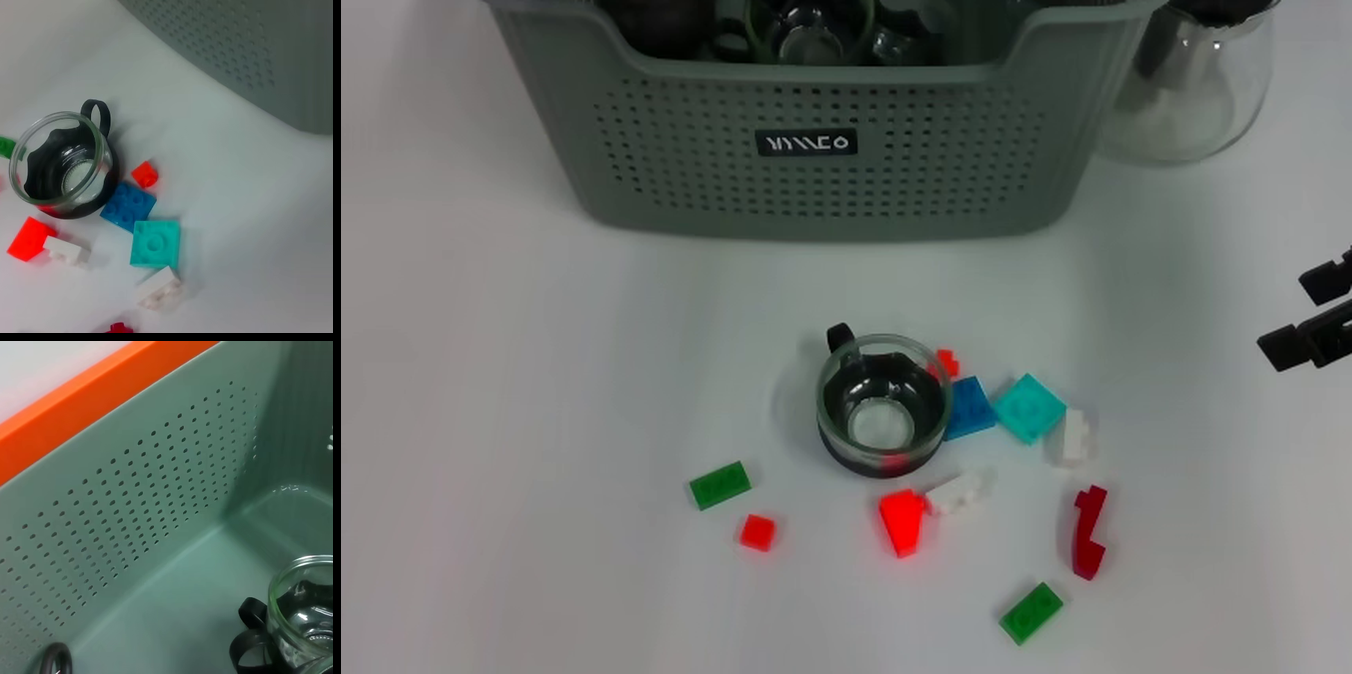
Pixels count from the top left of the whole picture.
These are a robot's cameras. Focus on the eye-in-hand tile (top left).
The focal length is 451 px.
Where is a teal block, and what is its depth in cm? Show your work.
Position in the image: (155, 244)
Opposite edges: (153, 268), (158, 220)
Size in the image = √((158 - 153)² + (268 - 220)²) = 48 px
Real size ≈ 3.3 cm
Depth = focal length × real size / size in the image = 451 × 3.3 / 48 = 31.0 cm
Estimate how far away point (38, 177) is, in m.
0.36
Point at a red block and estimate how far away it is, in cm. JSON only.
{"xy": [31, 237], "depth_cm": 34.6}
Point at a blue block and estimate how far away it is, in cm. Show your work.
Position in the image: (127, 205)
Opposite edges: (118, 226), (138, 188)
Size in the image = √((138 - 118)² + (226 - 188)²) = 43 px
Real size ≈ 3.2 cm
Depth = focal length × real size / size in the image = 451 × 3.2 / 43 = 33.6 cm
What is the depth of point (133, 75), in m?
0.40
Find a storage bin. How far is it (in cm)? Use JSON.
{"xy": [276, 42], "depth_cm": 23.6}
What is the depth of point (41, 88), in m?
0.43
